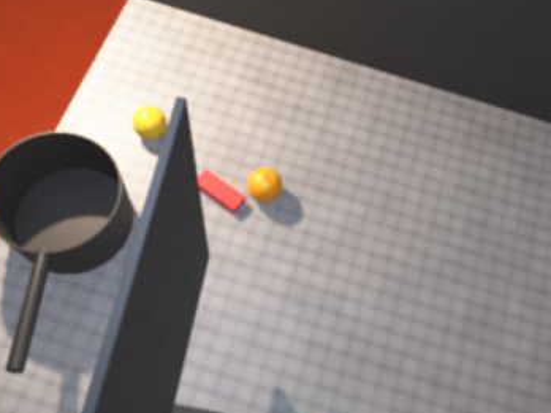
closer to camera: pixel (3, 117) or pixel (254, 185)?
pixel (254, 185)
Straight-line distance, the pot at (56, 212) to pixel (257, 314)? Give it in m. No need to be exact.
0.38
Estimate how far from the lens the pot at (56, 212) is. Give it in m. No need to be exact.
0.91
If you measured straight from pixel (254, 185) to pixel (24, 7) with a ruler, what would you get? Give it in m. No need to be exact.
1.67
What's the camera depth reading for pixel (528, 29)? Give it in m. No need to be exact.
0.89
Give me the depth of pixel (26, 168). Give it in m. No need to be exact.
0.89
